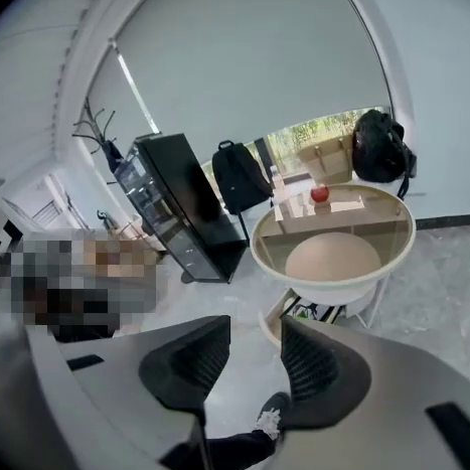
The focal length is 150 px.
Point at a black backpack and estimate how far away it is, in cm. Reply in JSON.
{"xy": [244, 186], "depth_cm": 104.8}
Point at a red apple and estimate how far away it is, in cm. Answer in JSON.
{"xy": [319, 193], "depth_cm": 60.8}
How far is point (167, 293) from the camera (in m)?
1.38
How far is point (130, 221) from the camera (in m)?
1.90
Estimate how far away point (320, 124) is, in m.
0.83
